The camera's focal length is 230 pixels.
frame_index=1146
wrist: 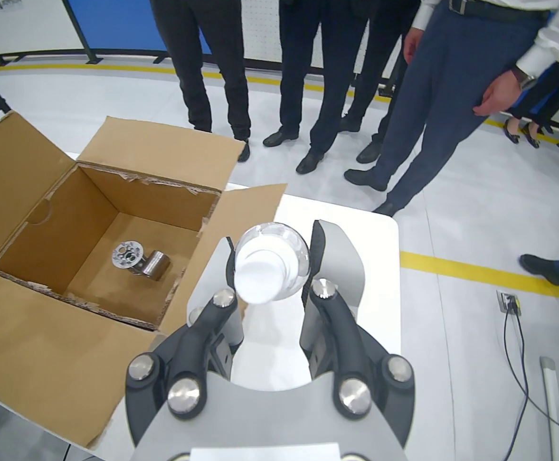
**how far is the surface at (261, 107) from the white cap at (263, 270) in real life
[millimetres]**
1997 mm

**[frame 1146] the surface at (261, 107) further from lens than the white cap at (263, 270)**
yep

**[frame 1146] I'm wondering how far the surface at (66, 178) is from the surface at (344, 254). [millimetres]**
534 mm

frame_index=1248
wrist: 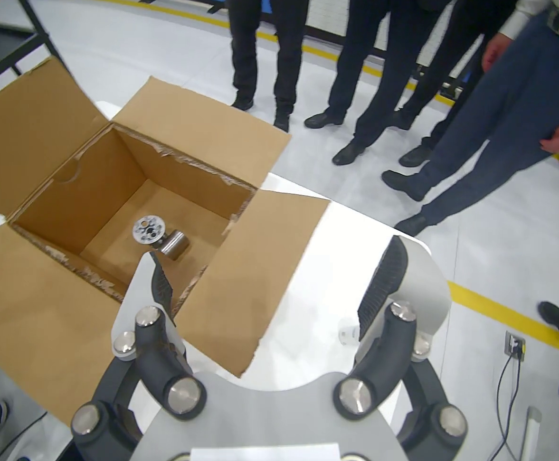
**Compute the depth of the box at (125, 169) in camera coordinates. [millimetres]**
462 mm

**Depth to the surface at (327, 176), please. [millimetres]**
1289 mm

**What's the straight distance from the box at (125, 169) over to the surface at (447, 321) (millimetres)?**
1323 mm

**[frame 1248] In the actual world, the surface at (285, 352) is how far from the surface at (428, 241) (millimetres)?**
1096 mm

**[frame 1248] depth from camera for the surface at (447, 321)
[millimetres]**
1003 mm

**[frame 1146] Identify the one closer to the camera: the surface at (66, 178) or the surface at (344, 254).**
the surface at (344, 254)

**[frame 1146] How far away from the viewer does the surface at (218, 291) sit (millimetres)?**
88 mm

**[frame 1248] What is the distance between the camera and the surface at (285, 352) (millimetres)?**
405 mm

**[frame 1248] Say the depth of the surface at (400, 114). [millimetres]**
1423 mm

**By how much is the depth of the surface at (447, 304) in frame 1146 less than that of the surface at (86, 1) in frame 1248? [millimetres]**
985 mm

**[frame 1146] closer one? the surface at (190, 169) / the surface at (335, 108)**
the surface at (190, 169)

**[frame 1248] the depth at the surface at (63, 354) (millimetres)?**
226 mm

